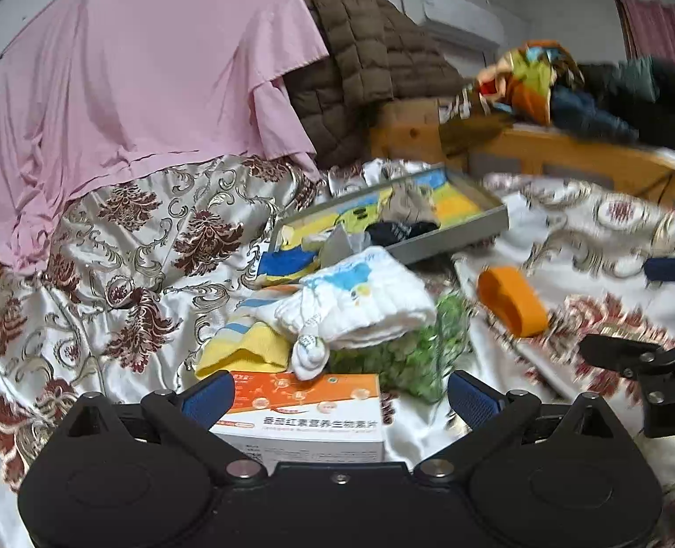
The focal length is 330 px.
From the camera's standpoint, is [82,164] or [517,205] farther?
[82,164]

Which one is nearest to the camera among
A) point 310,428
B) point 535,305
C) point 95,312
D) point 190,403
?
point 190,403

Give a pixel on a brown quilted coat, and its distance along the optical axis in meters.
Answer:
(364, 73), 0.728 meters

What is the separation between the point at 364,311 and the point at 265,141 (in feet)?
2.50

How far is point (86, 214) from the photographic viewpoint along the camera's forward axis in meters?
0.62

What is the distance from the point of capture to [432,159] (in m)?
0.71

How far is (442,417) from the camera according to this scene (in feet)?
0.80

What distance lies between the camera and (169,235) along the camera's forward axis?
0.61 m

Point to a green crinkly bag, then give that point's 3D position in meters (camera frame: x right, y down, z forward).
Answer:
(408, 356), at (0.060, 0.069, 0.269)

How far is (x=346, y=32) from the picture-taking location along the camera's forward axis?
0.73m

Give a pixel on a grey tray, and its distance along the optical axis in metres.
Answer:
(453, 237), 0.407 metres

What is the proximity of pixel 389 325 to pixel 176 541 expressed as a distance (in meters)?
0.22

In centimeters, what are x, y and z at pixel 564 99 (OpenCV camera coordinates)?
(43.6, -35.0, 46.4)

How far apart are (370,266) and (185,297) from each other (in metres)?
0.32

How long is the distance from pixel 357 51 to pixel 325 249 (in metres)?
0.63

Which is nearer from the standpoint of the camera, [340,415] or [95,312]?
[340,415]

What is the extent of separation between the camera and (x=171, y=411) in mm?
79

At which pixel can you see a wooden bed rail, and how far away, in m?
(559, 153), 0.464 m

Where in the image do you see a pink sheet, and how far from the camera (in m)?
[139,100], 0.825 m

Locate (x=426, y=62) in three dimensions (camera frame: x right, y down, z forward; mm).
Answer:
(272, -668, 859)

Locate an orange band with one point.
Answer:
(512, 301)

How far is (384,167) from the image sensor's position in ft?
2.29

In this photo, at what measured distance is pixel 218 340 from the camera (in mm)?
309
